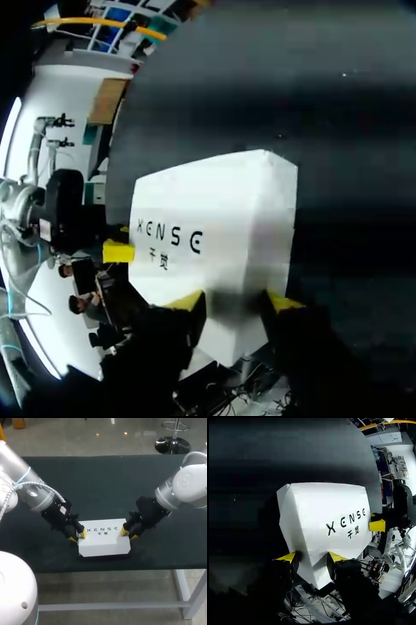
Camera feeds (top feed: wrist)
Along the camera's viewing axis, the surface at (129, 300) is 1787 mm out.
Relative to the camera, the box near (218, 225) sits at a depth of 102 mm.
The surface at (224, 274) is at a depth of 96 mm.
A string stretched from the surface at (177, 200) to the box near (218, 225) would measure 49 mm.
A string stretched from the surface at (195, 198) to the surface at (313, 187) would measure 83 mm.
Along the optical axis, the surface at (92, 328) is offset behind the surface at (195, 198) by 2186 mm.
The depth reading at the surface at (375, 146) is 75 mm.
